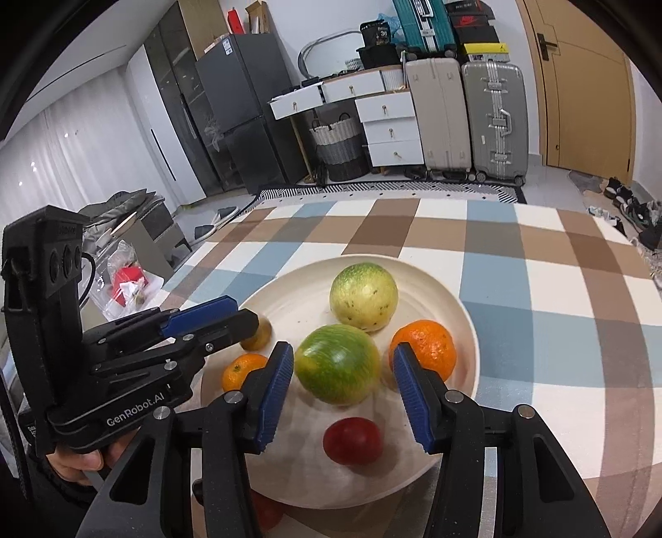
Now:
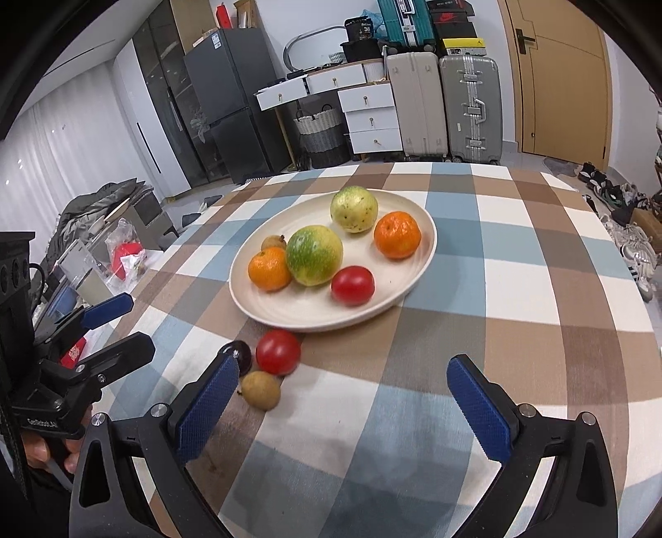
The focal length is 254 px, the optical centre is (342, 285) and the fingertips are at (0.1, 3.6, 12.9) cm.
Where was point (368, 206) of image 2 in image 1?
[384, 303]
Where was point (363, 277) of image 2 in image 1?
[368, 436]
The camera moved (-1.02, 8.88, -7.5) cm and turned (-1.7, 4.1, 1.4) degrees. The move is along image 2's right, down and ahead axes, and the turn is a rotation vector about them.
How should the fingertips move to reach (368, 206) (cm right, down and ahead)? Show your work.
Match in image 1: (384, 303)
Lens distortion: small
Corrected for the turn = (384, 303) rotated by (1.7, -4.1, -1.4) degrees = (366, 295)
Shift in y = 295 - 206 = 89 px
Pixels from centre = 295 - 285 = 10 px
Depth = (focal length * move down - pixels from centre * move ahead) / shift = (254 * 8.88 - 10 * (-7.5)) / 89 = (2255.52 - (-75)) / 89 = 2330.52 / 89 = 26.2 cm
Right of the camera: about 2.8 cm
Down from the camera: about -8.6 cm
From the fingertips = (right, down, depth) - fingertips = (2.8, -8.6, 26.2) - (0.1, 3.6, 12.9) = (2.7, -12.2, 13.3) cm
Between the fingers? no
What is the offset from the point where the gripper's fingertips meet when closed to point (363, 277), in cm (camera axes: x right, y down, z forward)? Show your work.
Match in image 1: (368, 436)
Lens distortion: too large to triangulate
Depth: about 20.1 cm
Right of the camera = (x - centre x) * depth / focal length = (363 - 342) * 20.1 / 254 = 1.7 cm
Down from the camera = (y - centre y) * depth / focal length = (277 - 285) * 20.1 / 254 = -0.6 cm
From the fingertips = (right, down, depth) - fingertips = (1.7, -0.6, 20.1) - (0.1, 3.6, 12.9) = (1.6, -4.2, 7.2) cm
Between the fingers? no
